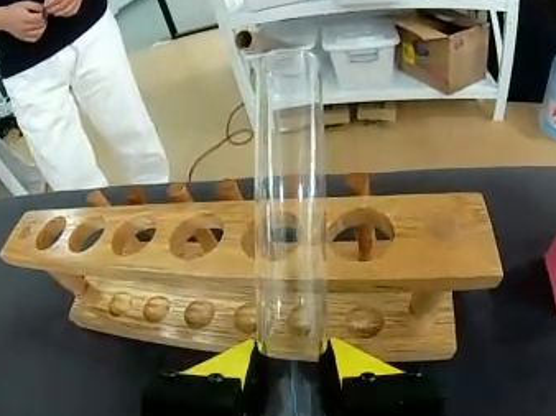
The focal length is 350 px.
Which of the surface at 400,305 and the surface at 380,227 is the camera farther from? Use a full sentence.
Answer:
From the camera's viewpoint, the farther of the surface at 400,305 and the surface at 380,227 is the surface at 400,305.
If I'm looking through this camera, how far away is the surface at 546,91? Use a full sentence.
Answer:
The surface at 546,91 sits 1.129 m from the camera.
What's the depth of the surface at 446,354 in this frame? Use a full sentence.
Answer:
The camera's distance to the surface at 446,354 comes out to 0.142 m.
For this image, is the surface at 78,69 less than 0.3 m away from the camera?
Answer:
no
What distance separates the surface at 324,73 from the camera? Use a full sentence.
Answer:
Along the camera's viewing axis, the surface at 324,73 is 1.458 m out.
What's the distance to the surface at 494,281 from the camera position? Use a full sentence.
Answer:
The range from the camera to the surface at 494,281 is 0.089 m.
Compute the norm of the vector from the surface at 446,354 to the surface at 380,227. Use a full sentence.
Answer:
The distance from the surface at 446,354 to the surface at 380,227 is 0.083 m.
